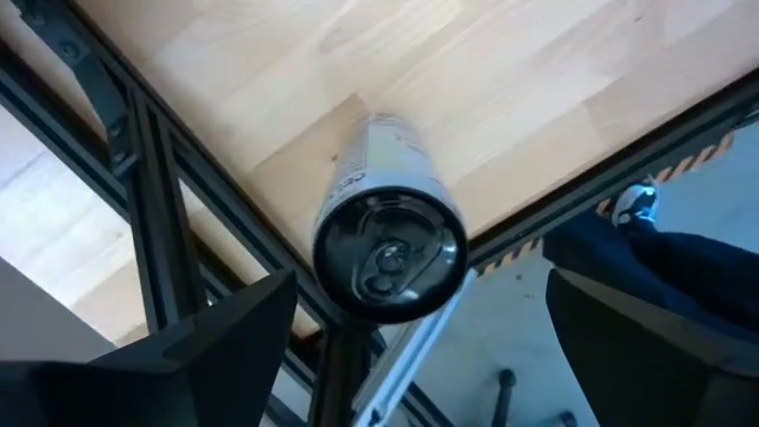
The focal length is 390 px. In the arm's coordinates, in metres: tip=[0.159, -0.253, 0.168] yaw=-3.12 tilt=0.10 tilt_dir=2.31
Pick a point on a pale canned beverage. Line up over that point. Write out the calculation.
Pale canned beverage: pixel (388, 231)
Going straight down, the gripper lands at: (407, 239)
Offset right in the image ≈ -0.006 m
Offset up in the image ≈ 0.003 m
Image right, in the arm's axes = (cos(yaw), sin(yaw)) = (cos(-3.12), sin(-3.12)) = (-1.000, -0.022)
Image up, in the arm's axes = (-sin(yaw), cos(yaw)) = (0.022, -1.000)
Move = offset right × image right + offset up × image up = -0.006 × (-1.000, -0.022) + 0.003 × (0.022, -1.000) = (0.006, -0.003) m
Goal = tip + move = (0.159, -0.253) + (0.006, -0.003) = (0.165, -0.256) m
Distance to move = √(0.006² + (-0.003)²) = 0.007 m
Lined up to begin with (within 0.02 m)? 0.007 < 0.02, so yes
